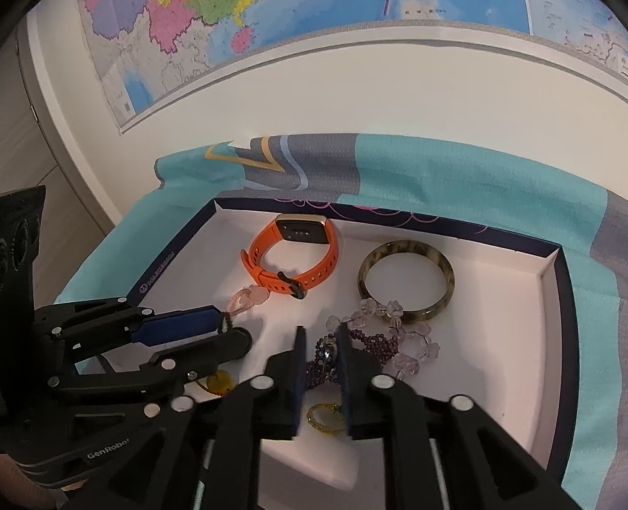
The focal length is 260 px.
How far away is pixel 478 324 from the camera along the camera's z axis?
0.405 feet

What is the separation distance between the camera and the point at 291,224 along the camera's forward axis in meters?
0.19

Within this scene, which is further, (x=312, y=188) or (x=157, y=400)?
(x=312, y=188)

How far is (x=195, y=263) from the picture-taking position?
213mm

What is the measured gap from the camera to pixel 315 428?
11.0 centimetres

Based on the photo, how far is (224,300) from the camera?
0.597 ft

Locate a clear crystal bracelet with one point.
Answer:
(411, 340)

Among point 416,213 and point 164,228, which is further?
point 164,228

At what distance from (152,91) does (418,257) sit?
48.6cm

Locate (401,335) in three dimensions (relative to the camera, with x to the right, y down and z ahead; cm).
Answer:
(4.6, 4.2, 12.6)

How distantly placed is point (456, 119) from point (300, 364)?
8.72 inches

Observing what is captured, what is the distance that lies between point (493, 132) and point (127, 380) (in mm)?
290

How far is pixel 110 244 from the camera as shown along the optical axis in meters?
0.33

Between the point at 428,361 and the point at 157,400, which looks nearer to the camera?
the point at 157,400

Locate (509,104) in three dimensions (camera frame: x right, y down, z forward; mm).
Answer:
(156, -125, 138)

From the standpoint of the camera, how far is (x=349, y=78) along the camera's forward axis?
199 millimetres

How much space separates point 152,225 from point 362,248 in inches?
12.10

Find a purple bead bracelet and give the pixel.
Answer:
(373, 345)

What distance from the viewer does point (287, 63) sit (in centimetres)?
21.3

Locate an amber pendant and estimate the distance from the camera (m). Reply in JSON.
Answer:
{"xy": [218, 380], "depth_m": 0.129}

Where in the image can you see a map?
[233,15]
